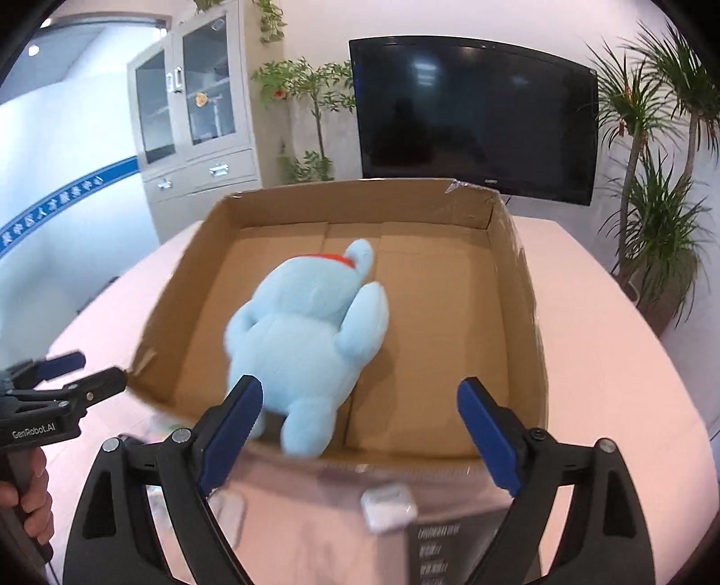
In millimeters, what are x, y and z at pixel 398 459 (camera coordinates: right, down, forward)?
(37, 150, 219)

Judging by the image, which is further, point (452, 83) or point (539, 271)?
point (452, 83)

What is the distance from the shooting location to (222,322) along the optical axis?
1.154 ft

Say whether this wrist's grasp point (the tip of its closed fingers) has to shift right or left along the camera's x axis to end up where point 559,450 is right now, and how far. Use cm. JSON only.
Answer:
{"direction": "right", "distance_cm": 6.0}

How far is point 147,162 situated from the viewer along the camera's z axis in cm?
108.8

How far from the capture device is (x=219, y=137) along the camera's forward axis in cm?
97.1

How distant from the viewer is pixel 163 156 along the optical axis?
106.3 cm

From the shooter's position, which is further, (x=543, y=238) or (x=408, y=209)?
(x=543, y=238)

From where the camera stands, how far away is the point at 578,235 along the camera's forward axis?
1.075 metres

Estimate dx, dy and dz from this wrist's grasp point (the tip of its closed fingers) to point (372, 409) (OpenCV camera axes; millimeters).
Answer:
(14, 78, 134)

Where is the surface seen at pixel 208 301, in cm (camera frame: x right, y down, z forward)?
(-22.6, 0.9, 37.7)

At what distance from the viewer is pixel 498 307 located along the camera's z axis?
0.317 metres

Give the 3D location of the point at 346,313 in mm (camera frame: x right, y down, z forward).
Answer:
(-10, 16, 252)

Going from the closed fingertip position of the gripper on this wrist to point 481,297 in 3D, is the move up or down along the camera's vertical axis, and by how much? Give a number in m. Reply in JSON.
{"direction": "up", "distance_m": 0.034}

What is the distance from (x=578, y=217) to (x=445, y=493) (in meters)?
1.442

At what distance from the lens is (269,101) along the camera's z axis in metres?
1.003

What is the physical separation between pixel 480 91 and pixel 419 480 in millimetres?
1213

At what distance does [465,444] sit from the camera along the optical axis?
0.750ft

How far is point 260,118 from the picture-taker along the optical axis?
37.98 inches

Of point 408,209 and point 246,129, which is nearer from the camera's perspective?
point 408,209

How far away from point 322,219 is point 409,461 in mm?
373

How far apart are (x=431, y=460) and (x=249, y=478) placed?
181 millimetres

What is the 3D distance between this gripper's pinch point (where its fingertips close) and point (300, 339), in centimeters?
10.6

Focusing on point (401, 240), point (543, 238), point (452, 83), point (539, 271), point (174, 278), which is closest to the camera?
point (174, 278)

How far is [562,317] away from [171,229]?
174.5 centimetres

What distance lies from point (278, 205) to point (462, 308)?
325 millimetres

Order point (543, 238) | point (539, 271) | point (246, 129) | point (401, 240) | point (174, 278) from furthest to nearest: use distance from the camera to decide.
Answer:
point (246, 129), point (543, 238), point (539, 271), point (401, 240), point (174, 278)
